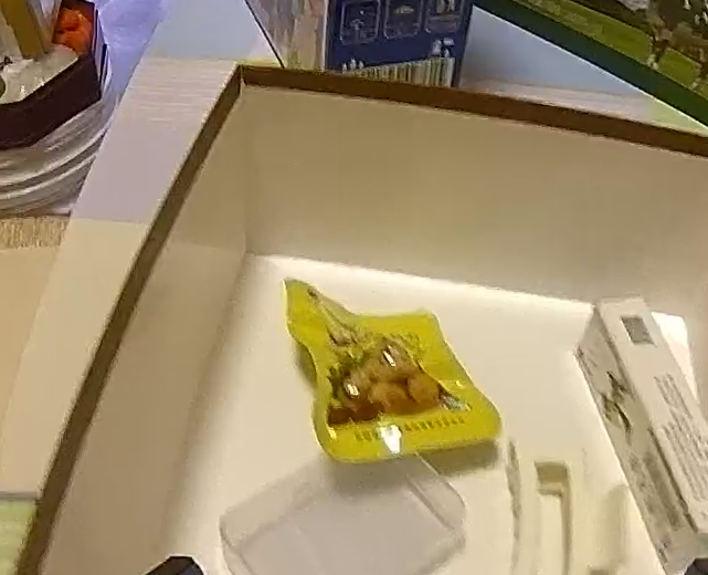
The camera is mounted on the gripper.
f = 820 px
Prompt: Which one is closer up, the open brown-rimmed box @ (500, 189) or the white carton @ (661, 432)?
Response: white carton

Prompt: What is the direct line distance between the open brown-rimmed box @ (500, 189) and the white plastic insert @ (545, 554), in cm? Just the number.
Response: 16.5

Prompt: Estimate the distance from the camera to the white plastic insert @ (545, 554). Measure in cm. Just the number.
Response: 31.5

